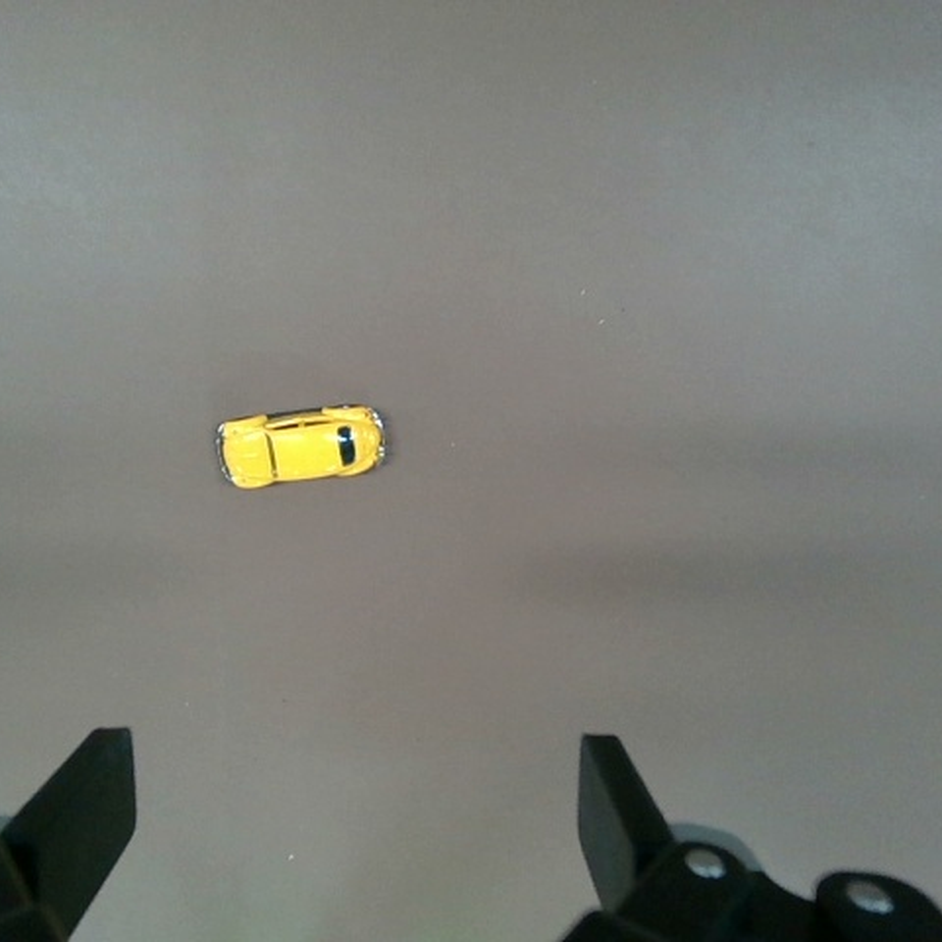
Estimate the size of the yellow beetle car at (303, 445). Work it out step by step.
Physical size ≈ 10.9 cm
Edges: (219, 456), (383, 435)
Size in pixels = √((383 - 219)² + (456 - 435)²) = 165 px
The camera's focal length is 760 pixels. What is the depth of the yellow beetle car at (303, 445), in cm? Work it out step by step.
Depth = focal length × physical size / size in pixels = 760 × 10.9 / 165 = 50.2 cm
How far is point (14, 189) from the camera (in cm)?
48.2
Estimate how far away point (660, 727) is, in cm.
57.1
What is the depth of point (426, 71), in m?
0.461
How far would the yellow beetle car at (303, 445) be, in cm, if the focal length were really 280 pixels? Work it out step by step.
Depth = focal length × physical size / size in pixels = 280 × 10.9 / 165 = 18.5 cm
